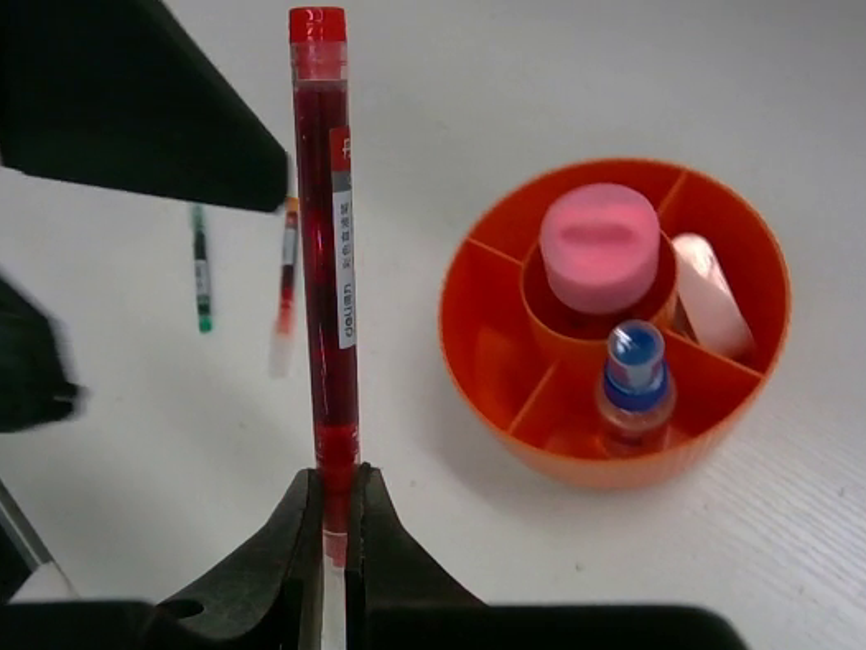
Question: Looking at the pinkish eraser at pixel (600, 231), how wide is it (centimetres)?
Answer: 4.0

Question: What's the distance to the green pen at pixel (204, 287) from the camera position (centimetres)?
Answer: 49.1

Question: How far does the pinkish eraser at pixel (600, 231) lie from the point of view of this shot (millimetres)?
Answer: 228

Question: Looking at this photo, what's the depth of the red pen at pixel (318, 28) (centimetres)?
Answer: 10.3

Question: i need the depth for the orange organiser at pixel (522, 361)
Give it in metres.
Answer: 0.358

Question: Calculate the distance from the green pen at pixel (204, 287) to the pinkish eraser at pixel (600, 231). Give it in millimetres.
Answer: 334

